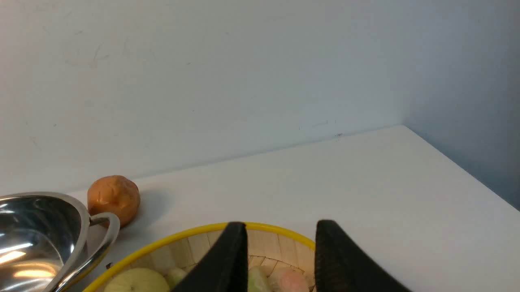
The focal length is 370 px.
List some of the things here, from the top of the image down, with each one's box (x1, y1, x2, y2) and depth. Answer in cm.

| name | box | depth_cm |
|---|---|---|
| metal bowl | [0, 192, 119, 292] | 44.5 |
| yellow rimmed basket | [84, 223, 316, 292] | 35.2 |

